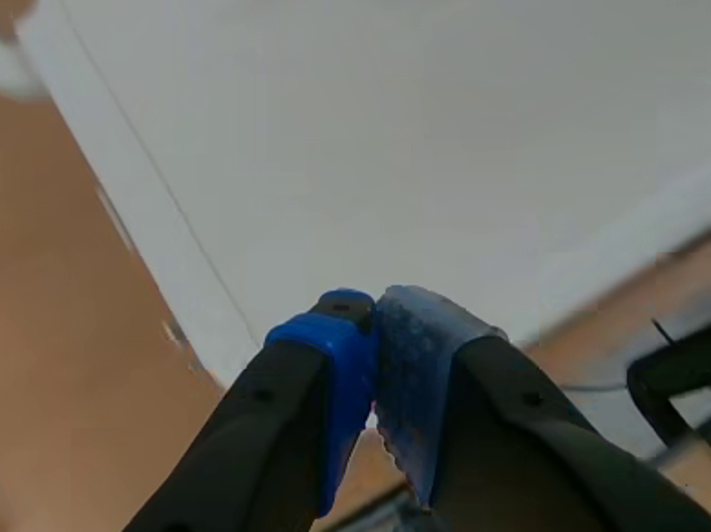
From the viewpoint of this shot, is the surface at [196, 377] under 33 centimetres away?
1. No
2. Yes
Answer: 1.
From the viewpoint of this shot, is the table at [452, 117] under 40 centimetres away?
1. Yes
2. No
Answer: 1.
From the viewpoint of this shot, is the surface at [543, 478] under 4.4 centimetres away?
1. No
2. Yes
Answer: 1.
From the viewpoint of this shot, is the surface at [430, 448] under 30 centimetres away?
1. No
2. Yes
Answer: 2.
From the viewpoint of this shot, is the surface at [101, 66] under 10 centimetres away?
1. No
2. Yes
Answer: 1.
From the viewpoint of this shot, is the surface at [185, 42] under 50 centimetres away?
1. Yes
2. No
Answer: 1.
